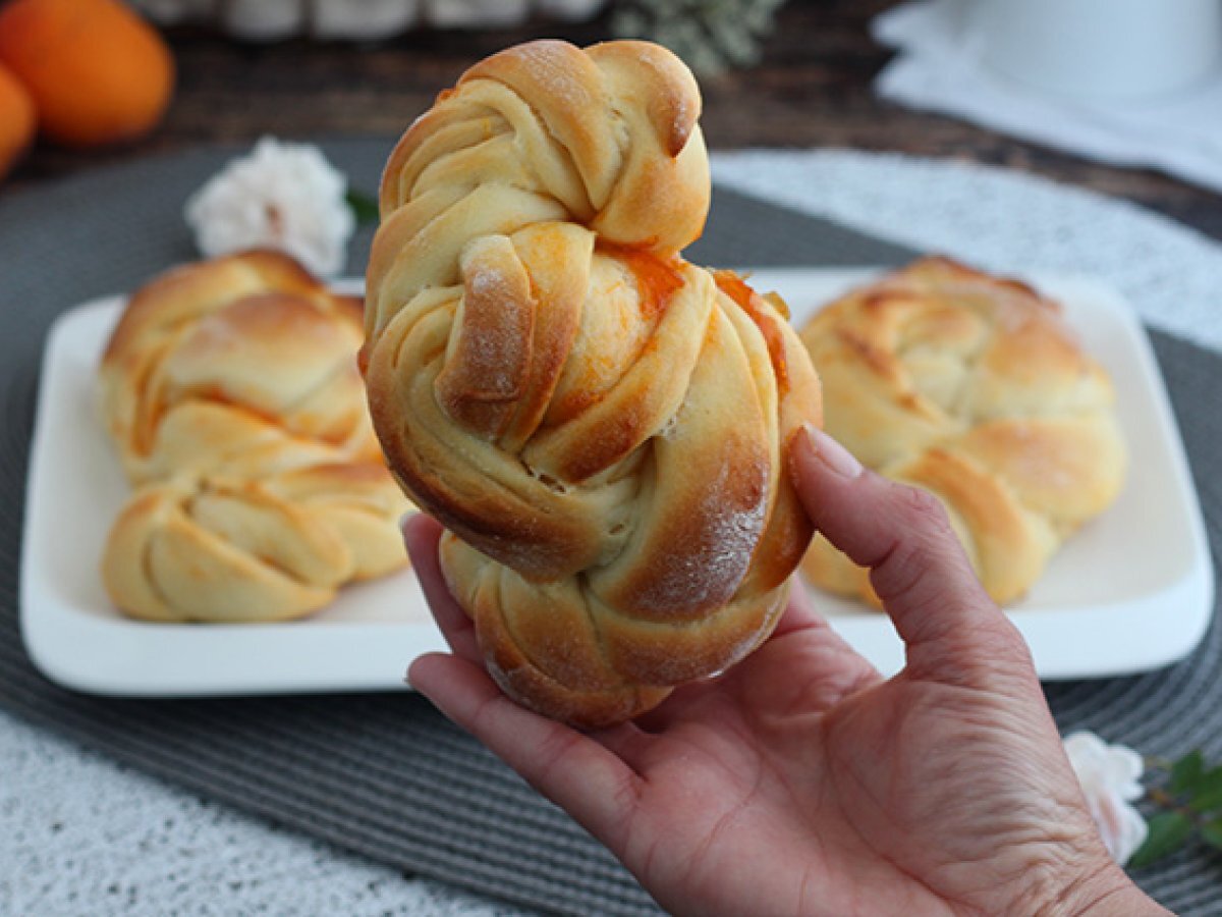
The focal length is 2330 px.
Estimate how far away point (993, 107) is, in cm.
99.6
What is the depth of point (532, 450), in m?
0.465
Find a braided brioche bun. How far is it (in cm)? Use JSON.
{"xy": [582, 379], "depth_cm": 45.8}
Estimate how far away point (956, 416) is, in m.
0.693
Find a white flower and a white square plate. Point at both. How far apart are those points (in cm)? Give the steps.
White flower: pixel (275, 207), depth: about 80.3 cm
White square plate: pixel (389, 619), depth: about 65.1 cm
Gap in the image plane: about 14.2 cm
Depth gap = 80.3 - 65.1 = 15.2 cm
Distance = sqrt(gap in the image plane^2 + depth gap^2) = sqrt(14.2^2 + 15.2^2) = 20.8 cm
